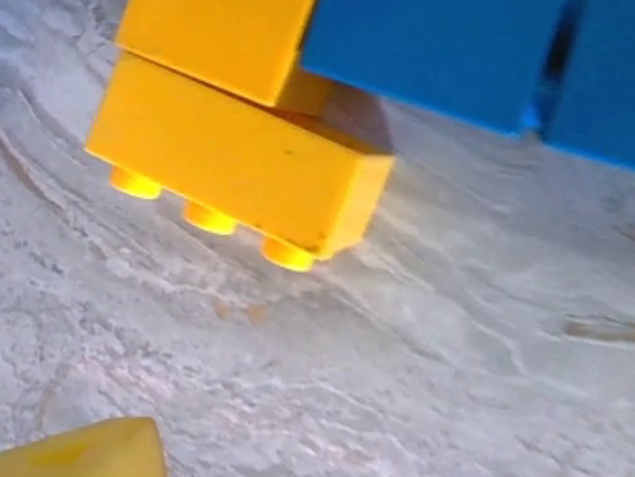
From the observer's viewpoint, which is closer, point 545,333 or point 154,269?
point 545,333

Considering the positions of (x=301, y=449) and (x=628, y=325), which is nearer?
(x=628, y=325)

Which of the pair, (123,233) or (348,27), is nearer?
(348,27)

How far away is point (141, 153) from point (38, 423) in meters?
0.082

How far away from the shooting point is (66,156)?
6.72 inches

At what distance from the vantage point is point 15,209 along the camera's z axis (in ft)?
0.576

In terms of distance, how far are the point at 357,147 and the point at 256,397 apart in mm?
62

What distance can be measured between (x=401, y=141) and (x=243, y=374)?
0.061m

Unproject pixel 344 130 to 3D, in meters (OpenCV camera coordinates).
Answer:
(0.006, -0.023, 0.152)

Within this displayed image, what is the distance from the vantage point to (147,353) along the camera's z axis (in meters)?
0.170

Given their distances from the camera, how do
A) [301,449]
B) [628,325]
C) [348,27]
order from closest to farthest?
1. [348,27]
2. [628,325]
3. [301,449]

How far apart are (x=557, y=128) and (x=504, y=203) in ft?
0.116

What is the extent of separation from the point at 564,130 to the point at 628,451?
0.236 ft

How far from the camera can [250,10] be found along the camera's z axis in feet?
0.403

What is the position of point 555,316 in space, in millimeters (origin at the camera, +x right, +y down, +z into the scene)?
(48, 16, 145)

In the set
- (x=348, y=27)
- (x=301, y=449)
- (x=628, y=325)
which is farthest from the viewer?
(x=301, y=449)

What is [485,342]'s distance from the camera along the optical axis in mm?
150

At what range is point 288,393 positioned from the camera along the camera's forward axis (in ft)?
0.533

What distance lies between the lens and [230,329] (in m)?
0.164

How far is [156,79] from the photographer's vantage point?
13.0 cm

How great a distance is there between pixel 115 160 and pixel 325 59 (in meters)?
0.042

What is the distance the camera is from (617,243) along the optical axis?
141mm

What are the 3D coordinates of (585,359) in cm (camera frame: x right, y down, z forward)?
(5.4, 2.4, 14.5)
